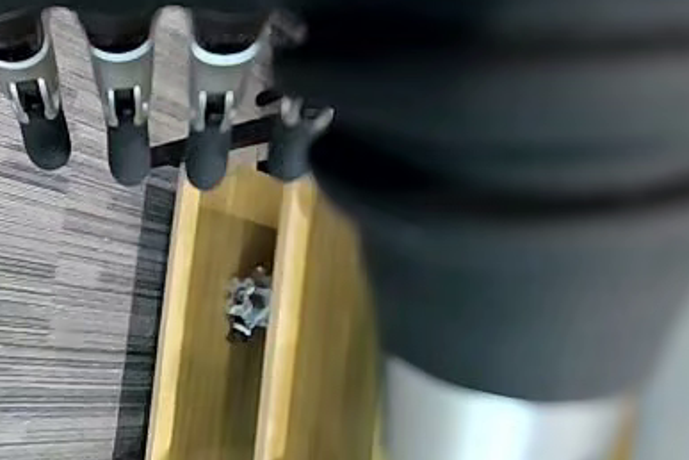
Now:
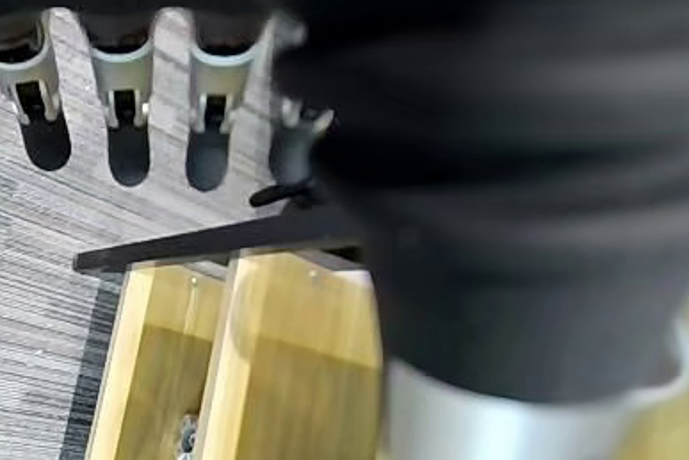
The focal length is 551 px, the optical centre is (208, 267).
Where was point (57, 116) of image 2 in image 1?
on the gripper
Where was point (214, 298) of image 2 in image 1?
[250, 183]
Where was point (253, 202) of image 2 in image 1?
[256, 105]
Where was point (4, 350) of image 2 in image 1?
[81, 238]
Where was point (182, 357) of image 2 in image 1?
[226, 232]
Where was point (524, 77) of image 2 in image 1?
on the gripper
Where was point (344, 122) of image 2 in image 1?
on the gripper
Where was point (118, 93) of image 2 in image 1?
on the gripper
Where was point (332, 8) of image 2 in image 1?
on the gripper
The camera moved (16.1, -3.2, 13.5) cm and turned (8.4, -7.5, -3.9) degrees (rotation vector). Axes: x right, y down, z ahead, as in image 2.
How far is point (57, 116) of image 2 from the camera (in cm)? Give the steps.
In image 1: it moves with the camera, so can't triangulate
Depth by eye ≈ 17.7 cm
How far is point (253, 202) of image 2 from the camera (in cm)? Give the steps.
In image 1: (256, 105)
Lens distortion: small
Without the rotation = (256, 105) rotated by (-8.4, 7.5, 3.9) degrees = (336, 193)
Disparity in x = 336 - 253 = 83 px
Pixels from centre = 336 - 208 = 128 px
Depth = (focal length * move right - pixels from centre * move ahead) / disparity = (551 * 16.1 - 128 * 13.5) / 83 = (8871.1 - 1728) / 83 = 7143.1 / 83 = 86.1 cm
